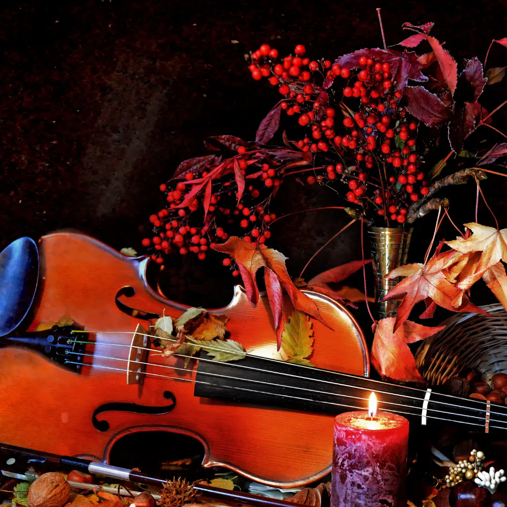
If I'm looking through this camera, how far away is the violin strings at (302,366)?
0.517 metres or so.

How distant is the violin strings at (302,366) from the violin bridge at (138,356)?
Straight line: 0.122 metres.

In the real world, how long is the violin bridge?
0.043 metres, roughly.

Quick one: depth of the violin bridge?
0.547 metres.

